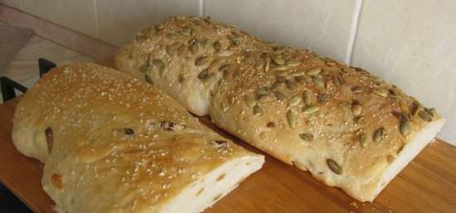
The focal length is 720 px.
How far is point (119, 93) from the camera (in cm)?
63.7
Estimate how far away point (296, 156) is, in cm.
61.4
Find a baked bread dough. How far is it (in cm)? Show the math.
Pixel: (286, 102)
Opposite edges: (129, 42), (418, 152)
Apparent size = sqrt((418 - 129)^2 + (152 - 42)^2) = 309 px
True size: about 27.0 cm
Depth = focal length * true size / apparent size = 720 * 27.0 / 309 = 62.9 cm
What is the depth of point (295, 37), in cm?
73.7
